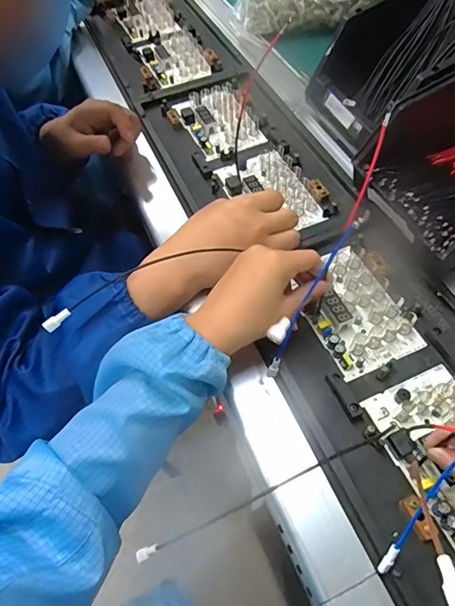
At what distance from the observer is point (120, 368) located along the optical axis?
0.364m

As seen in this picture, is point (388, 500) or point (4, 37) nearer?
point (388, 500)

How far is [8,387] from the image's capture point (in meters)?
0.414

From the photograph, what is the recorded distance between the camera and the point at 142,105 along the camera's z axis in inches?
24.80

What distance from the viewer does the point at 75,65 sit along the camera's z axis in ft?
2.316

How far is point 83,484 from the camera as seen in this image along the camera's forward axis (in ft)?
1.061

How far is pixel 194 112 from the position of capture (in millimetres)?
606

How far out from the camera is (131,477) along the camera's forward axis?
0.349 meters

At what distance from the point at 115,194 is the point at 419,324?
0.651m

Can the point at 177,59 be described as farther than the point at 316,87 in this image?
Yes

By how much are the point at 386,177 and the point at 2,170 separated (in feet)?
1.462

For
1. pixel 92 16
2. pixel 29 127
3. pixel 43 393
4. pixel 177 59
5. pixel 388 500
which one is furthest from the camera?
pixel 92 16

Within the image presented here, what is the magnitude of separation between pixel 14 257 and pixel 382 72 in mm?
524

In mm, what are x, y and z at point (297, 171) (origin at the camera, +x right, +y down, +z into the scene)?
(86, -163, 527)

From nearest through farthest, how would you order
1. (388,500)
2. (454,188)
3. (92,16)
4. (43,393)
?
(388,500), (43,393), (454,188), (92,16)

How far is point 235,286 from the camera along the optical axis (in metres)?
0.356

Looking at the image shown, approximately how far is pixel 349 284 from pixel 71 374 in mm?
294

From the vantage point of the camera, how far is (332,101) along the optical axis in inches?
21.08

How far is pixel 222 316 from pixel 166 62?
0.530 metres

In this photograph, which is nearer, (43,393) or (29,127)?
(43,393)

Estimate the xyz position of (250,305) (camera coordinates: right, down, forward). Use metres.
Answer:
(0.018, 0.002, 0.349)

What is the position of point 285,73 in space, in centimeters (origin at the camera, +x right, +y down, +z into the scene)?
(8.7, -34.7, 64.4)
